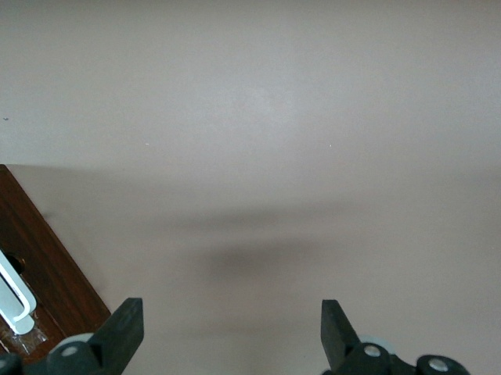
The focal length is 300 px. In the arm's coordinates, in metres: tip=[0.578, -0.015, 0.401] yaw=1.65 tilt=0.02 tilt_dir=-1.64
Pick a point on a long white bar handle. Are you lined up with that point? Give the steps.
Long white bar handle: at (18, 302)
Spot straight below the gripper: (249, 185)
Offset right in the image ~ -0.317 m
Offset up in the image ~ -0.138 m
Image right, in the arm's axes = (cos(yaw), sin(yaw)) = (cos(1.65), sin(1.65)) = (-0.079, 0.997)
Image up, in the arm's axes = (-sin(yaw), cos(yaw)) = (-0.997, -0.079)
Move = offset right * image right + offset up * image up = -0.317 * (-0.079, 0.997) + (-0.138) * (-0.997, -0.079) = (0.163, -0.305) m
Target = tip + move = (0.578, -0.015) + (0.163, -0.305) = (0.741, -0.320) m
Distance to move = sqrt(0.163**2 + (-0.305)**2) = 0.346 m
Lined up (within 0.02 m)? 0.346 >= 0.02, so no
